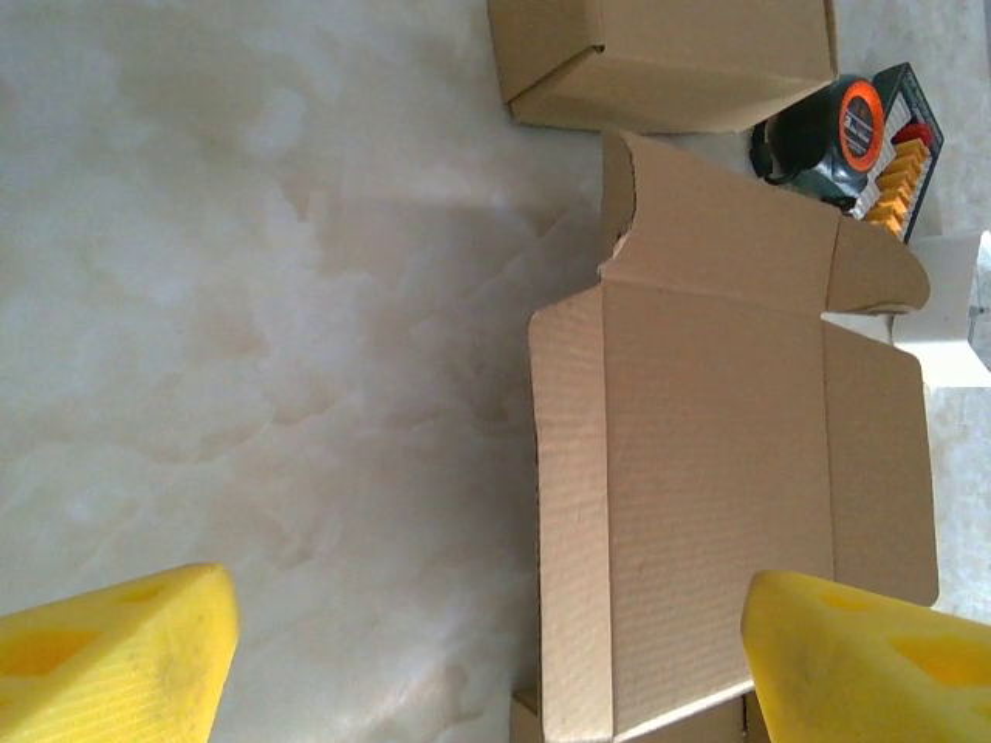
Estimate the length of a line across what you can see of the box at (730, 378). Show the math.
Physical size ≈ 20.3 cm
Edges: (725, 170), (739, 695)
Size in pixels = √((739 − 725)² + (695 − 170)²) = 525 px
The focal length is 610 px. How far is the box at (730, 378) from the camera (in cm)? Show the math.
Distance = focal length × physical size ÷ size in pixels = 610 × 20.3 ÷ 525 = 23.6 cm
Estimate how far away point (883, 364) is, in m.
0.28
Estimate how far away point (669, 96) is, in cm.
23.9
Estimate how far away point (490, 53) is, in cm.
23.1
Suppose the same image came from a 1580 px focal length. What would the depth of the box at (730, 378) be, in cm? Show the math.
Distance = focal length × physical size ÷ size in pixels = 1580 × 20.3 ÷ 525 = 61.1 cm
